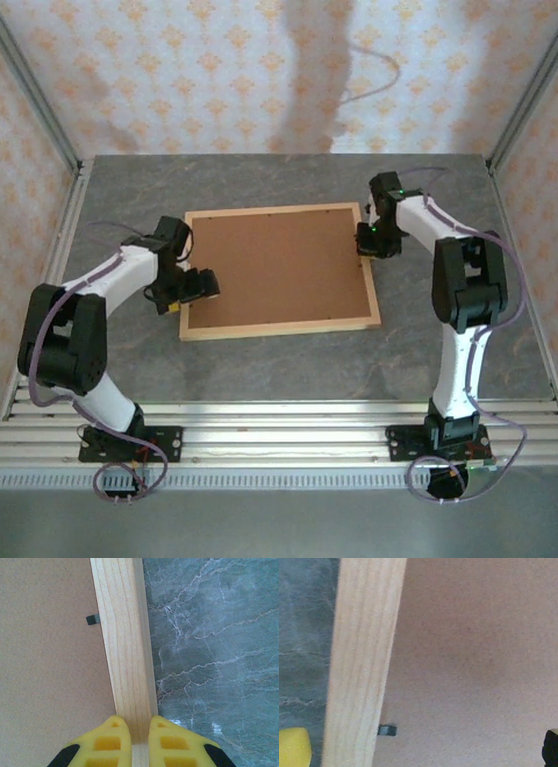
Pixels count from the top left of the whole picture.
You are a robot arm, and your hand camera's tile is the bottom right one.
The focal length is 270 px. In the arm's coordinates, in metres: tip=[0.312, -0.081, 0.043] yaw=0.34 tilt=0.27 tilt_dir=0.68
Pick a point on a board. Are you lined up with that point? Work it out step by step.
Board: at (516, 614)
Where the gripper would land: (408, 694)
Gap right in the image ≈ 0.049 m
Gap up in the image ≈ 0.035 m
Image right, in the arm's axes = (cos(yaw), sin(yaw)) = (cos(0.34), sin(0.34)) = (0.943, 0.333)
Image up, in the arm's axes = (-sin(yaw), cos(yaw)) = (-0.333, 0.943)
Move = gap right × image right + gap up × image up = 0.049 × (0.943, 0.333) + 0.035 × (-0.333, 0.943) = (0.035, 0.049) m
New position = tip + move = (0.312, -0.081) + (0.035, 0.049) = (0.347, -0.032) m
Length of the move = √(0.035² + 0.049²) = 0.060 m
Lined up (within 0.02 m)? 0.060 ≥ 0.02, so no
